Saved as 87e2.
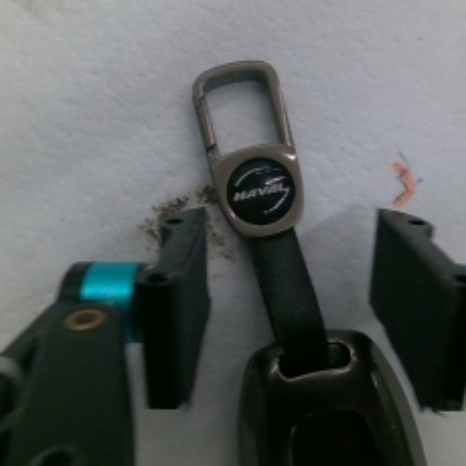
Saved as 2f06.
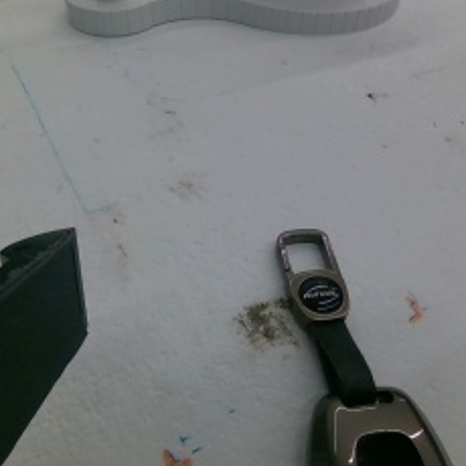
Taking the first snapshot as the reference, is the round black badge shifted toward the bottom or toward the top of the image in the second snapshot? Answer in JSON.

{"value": "toward the bottom"}

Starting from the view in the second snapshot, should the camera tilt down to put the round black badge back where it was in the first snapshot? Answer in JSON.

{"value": "yes"}

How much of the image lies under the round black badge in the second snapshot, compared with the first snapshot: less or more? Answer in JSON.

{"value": "less"}

